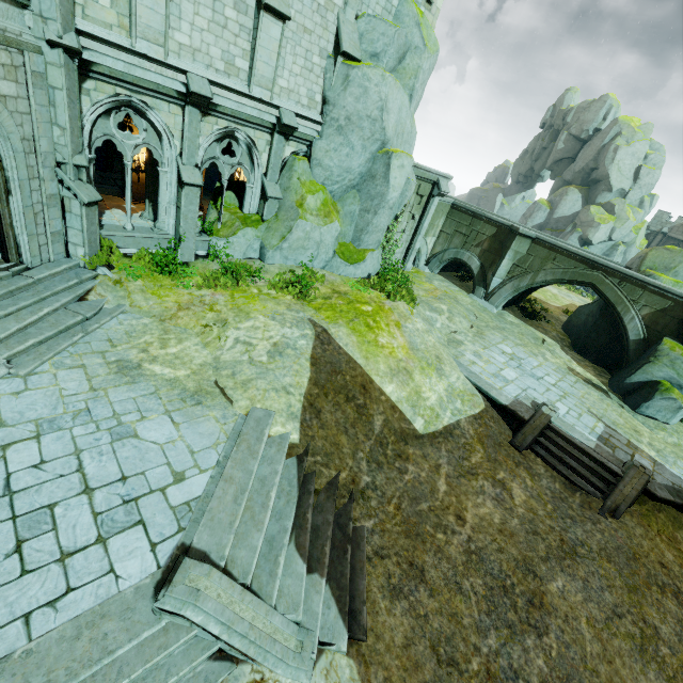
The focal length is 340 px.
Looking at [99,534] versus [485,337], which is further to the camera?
[485,337]

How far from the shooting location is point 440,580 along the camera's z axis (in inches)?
294

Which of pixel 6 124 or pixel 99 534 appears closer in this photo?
pixel 99 534

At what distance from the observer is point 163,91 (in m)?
9.89

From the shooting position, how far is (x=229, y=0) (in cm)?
996

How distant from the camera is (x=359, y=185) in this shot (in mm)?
14805

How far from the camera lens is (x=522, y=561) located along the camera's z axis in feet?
27.0

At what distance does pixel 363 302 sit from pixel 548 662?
1099cm

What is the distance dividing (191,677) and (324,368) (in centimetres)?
693

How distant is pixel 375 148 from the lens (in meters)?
14.0

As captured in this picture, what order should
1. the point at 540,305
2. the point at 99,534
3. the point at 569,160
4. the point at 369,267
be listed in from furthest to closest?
the point at 569,160 → the point at 540,305 → the point at 369,267 → the point at 99,534

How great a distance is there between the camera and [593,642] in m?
7.39

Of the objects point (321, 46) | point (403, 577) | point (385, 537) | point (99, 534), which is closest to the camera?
point (99, 534)

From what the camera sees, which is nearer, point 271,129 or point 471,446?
point 471,446

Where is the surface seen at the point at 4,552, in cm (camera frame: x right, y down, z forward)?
(-473, 296, 479)

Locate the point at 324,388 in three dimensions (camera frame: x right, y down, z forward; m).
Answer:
(-0.48, 1.37, 9.82)

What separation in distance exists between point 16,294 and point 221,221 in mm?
7085

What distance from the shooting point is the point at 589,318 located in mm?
19828

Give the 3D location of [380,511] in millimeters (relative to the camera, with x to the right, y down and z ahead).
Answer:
(935, 4085, 8195)

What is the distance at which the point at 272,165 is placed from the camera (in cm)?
1320

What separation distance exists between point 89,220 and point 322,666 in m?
12.1

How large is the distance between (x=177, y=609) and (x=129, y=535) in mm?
1499

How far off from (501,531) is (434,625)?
10.4 ft
